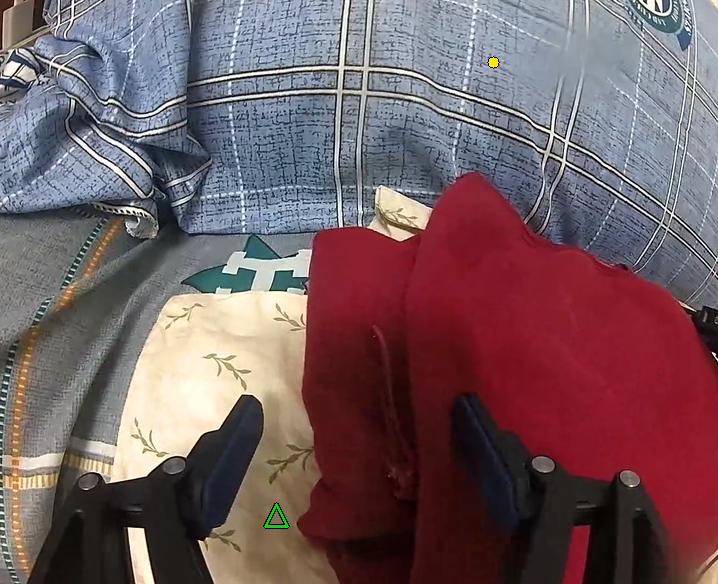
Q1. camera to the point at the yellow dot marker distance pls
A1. roughly 0.159 m

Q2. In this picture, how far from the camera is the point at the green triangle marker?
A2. roughly 0.100 m

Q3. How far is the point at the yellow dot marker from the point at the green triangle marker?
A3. roughly 0.269 m

